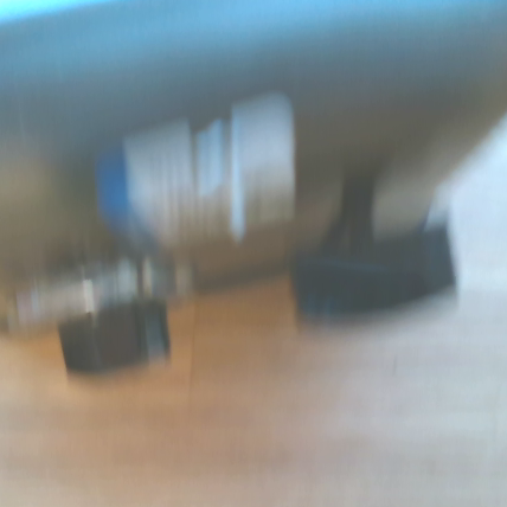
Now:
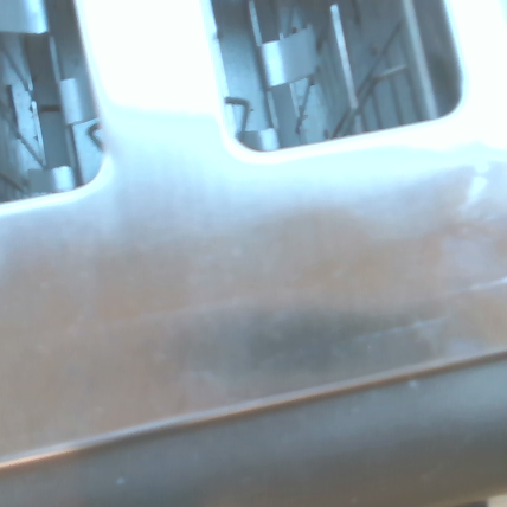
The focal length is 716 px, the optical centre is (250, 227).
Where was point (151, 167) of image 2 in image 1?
out of view
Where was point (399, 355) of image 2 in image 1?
out of view
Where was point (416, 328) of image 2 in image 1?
out of view
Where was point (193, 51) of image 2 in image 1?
out of view
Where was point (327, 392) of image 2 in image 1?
out of view
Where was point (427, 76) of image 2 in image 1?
out of view
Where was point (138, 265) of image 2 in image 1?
out of view
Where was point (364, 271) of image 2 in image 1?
out of view
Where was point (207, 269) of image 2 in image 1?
out of view
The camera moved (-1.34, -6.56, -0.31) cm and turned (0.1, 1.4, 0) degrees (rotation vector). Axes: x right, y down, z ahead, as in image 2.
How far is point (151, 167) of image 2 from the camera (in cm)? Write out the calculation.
Same point in image 1: out of view, so can't triangulate
Depth by eye ~ 10.1 cm
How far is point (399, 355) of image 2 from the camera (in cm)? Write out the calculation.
Same point in image 1: out of view, so can't triangulate
Depth by eye ~ 10.0 cm
